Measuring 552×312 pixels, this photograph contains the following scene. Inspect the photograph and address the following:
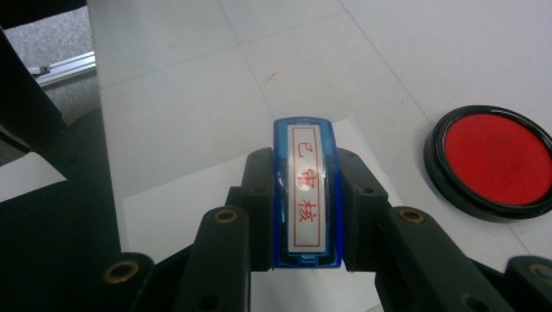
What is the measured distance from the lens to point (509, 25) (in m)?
0.215

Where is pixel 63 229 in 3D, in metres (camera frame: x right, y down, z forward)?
(-0.128, 0.045, 0.169)

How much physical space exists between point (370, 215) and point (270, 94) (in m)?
0.139

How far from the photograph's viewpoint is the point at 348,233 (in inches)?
3.03

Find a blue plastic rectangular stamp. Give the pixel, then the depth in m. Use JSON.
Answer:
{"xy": [306, 195], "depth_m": 0.081}

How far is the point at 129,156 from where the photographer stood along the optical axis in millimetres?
179

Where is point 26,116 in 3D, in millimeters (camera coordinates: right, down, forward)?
(-299, -47, 337)

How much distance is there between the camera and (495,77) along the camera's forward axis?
19.5cm

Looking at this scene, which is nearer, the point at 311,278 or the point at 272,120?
the point at 311,278

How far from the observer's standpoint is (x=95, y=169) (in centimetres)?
22.7

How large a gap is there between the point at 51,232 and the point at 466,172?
24.1cm

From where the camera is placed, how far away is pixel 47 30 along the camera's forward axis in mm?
1193

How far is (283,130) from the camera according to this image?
0.093m

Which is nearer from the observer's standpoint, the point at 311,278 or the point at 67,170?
the point at 311,278

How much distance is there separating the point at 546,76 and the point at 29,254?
34.7 cm

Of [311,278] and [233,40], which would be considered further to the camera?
[233,40]

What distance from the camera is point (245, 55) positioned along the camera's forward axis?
212 millimetres

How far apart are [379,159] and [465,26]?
13.9cm
